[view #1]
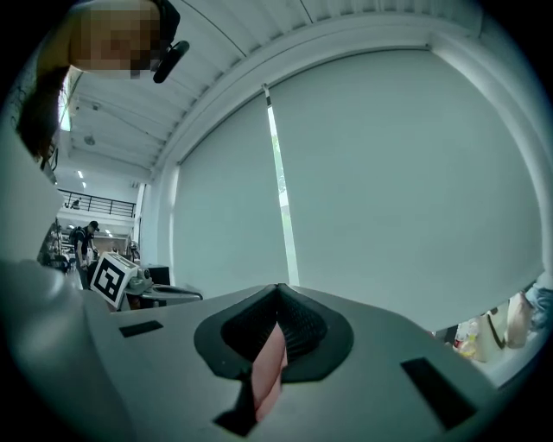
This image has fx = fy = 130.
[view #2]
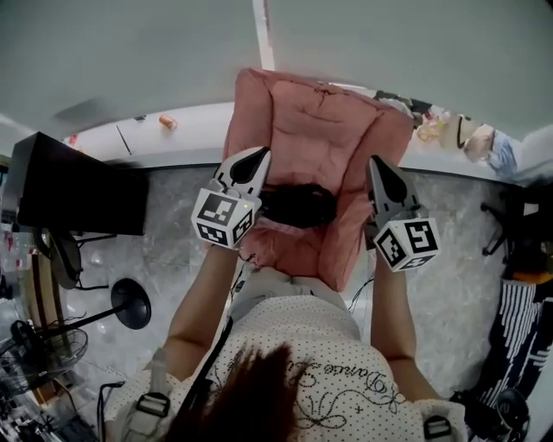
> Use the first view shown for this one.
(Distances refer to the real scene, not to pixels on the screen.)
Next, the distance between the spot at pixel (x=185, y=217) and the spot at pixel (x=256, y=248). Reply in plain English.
About 1105 mm apart.
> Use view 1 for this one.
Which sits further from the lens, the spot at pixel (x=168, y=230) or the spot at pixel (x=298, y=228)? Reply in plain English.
That would be the spot at pixel (x=168, y=230).
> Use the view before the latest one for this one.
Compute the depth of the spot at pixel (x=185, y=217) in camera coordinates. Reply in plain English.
Looks like 1347 mm.
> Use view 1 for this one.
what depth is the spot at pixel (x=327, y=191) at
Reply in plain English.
Its depth is about 614 mm.
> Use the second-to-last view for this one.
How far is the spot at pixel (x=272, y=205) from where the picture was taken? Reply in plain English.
Its depth is about 766 mm.
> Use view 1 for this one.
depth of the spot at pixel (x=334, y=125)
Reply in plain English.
Close to 620 mm.
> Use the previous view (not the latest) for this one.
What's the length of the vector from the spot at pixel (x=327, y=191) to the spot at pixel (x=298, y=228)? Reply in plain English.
About 239 mm, straight-line.
